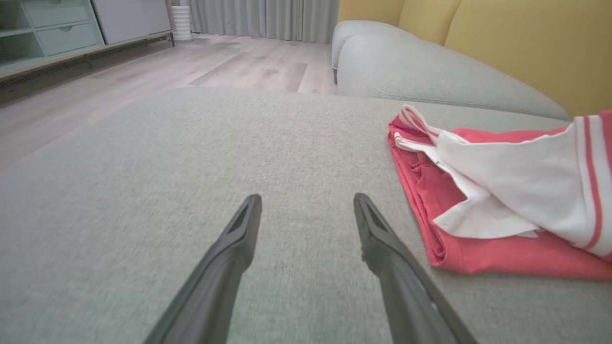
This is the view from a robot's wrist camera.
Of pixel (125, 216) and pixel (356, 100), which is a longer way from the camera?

Pixel (356, 100)

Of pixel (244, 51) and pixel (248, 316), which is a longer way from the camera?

Pixel (244, 51)

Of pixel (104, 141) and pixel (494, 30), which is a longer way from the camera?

Pixel (494, 30)

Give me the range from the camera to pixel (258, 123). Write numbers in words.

Two hundred ninety millimetres

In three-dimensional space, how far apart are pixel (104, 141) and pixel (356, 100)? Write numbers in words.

Three hundred fifty-one millimetres

